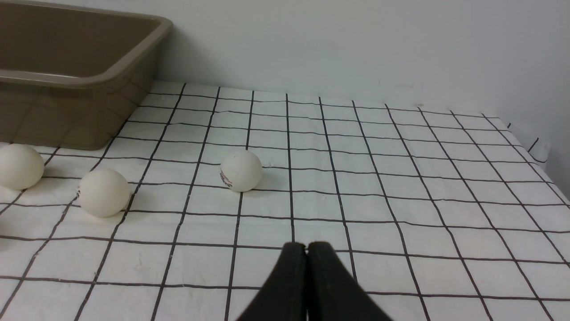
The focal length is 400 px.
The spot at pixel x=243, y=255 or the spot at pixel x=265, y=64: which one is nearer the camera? The spot at pixel x=243, y=255
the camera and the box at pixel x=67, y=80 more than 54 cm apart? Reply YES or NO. NO
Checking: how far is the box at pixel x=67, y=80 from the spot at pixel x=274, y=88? Approximately 29 cm
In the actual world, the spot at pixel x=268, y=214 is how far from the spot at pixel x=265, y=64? Approximately 27 cm
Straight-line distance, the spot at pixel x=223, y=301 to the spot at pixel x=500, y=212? Approximately 28 cm
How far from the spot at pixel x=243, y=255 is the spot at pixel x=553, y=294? Approximately 25 cm
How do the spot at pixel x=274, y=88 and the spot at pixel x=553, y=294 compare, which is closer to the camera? The spot at pixel x=553, y=294
